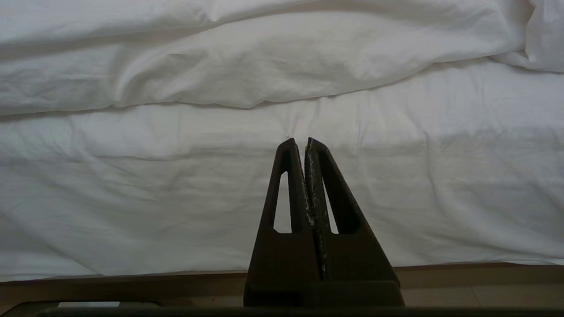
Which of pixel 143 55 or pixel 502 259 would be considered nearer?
pixel 143 55

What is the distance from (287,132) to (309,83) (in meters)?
0.057

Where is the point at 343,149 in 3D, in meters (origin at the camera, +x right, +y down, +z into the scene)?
(0.067, -0.012, 0.311)

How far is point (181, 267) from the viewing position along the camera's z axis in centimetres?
42.3

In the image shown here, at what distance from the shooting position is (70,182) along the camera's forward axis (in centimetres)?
33.6

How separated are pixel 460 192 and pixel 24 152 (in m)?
0.505

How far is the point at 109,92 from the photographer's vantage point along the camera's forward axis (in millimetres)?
282

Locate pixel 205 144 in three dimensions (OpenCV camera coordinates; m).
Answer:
(-0.084, -0.017, 0.310)

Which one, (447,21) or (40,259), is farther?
(40,259)

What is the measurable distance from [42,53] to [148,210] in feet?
0.656

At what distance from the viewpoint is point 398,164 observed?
32.2 cm

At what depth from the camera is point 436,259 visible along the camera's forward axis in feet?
1.363

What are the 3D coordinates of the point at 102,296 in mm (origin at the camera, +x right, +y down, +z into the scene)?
(-433, 329, 676)

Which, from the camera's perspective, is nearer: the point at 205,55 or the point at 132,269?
the point at 205,55

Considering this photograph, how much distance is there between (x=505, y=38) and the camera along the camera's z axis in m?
0.318

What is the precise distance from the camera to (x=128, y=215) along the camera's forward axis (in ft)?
1.209

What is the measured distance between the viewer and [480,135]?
1.024 feet

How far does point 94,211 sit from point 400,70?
0.410 meters

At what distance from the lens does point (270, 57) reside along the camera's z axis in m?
0.280

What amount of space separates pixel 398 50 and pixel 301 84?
112 millimetres

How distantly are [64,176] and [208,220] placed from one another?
0.176 meters
